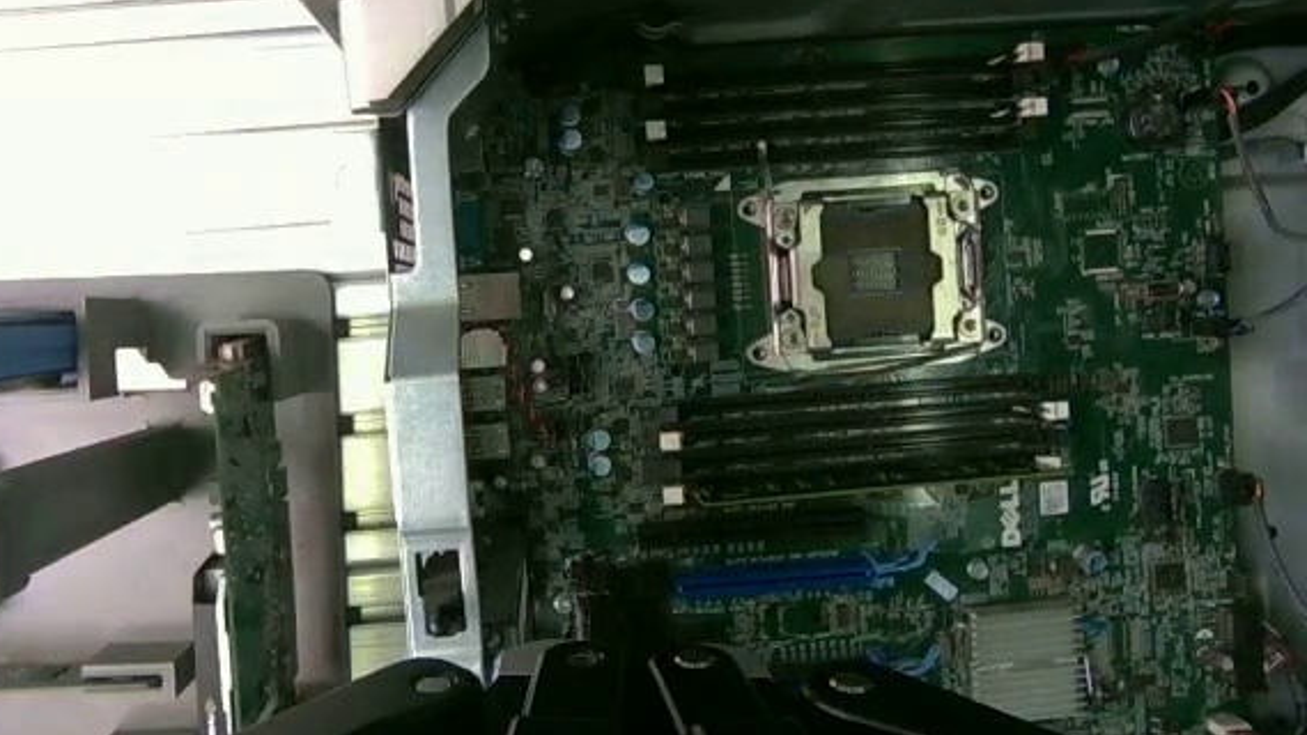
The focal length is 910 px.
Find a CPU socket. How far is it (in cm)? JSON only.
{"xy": [871, 251], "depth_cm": 34.9}
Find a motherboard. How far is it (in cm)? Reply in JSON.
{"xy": [844, 329], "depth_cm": 35.0}
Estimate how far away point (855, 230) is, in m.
0.35
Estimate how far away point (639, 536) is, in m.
0.35
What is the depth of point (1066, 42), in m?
0.34
